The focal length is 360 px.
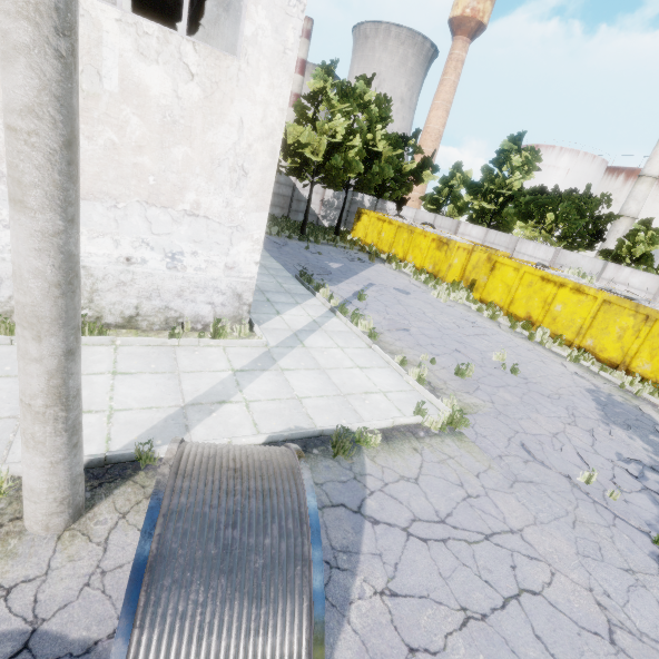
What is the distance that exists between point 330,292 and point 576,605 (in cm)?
1105

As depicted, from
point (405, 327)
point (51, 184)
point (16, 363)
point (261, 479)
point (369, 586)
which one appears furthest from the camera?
point (405, 327)

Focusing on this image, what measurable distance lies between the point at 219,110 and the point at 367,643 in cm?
795

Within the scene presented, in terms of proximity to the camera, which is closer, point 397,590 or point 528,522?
point 397,590

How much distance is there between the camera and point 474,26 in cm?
6451

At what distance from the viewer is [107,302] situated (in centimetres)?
709

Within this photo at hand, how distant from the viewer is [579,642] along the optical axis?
152 inches

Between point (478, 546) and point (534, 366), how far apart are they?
877 cm

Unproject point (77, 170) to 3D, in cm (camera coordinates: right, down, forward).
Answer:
(-181, -114, 255)

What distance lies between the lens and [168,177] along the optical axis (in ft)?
21.6

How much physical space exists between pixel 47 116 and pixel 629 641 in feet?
23.9

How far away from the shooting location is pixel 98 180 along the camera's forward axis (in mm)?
6165

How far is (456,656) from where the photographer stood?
11.4 feet

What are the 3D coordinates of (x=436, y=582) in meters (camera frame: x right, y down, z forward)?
(1.23, 2.87, 4.09)

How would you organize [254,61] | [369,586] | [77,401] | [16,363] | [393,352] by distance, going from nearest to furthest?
[77,401] → [369,586] → [16,363] → [254,61] → [393,352]

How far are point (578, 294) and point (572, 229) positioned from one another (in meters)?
11.6

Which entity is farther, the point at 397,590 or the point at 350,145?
the point at 350,145

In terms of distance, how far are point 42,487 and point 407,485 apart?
441 cm

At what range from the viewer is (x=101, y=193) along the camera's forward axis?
626 cm

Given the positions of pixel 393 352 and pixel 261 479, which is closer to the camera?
pixel 261 479

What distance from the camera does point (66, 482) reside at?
3.43 m

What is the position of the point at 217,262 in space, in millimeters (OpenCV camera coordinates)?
(-2398, -1455, 7663)

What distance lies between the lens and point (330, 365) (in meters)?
8.26
